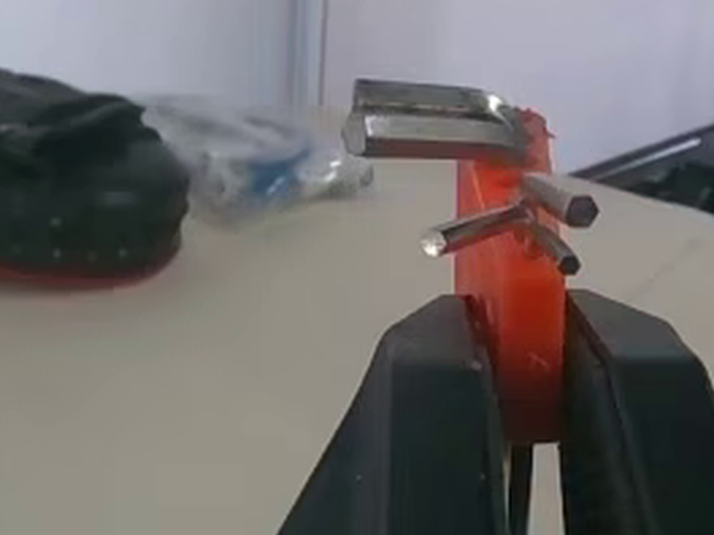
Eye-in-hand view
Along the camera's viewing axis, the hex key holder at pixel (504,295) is 3.4in out.
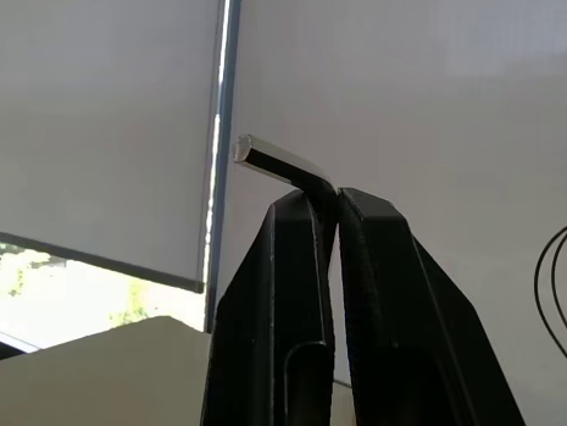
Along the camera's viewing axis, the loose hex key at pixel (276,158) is 3.5in out.
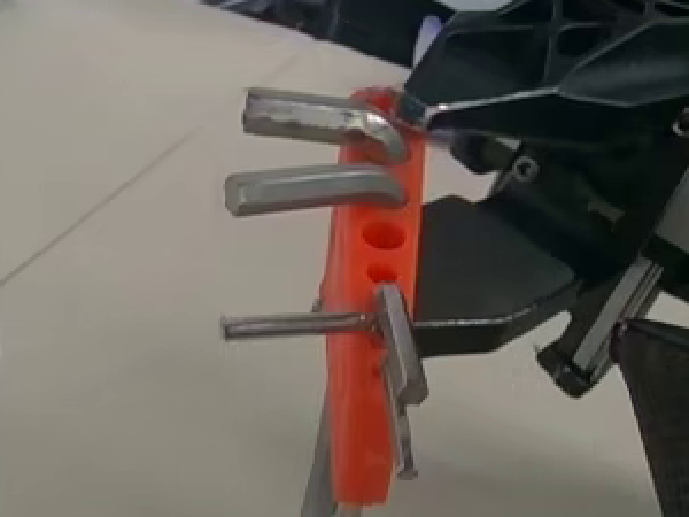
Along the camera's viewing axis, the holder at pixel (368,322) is 4.4in out.
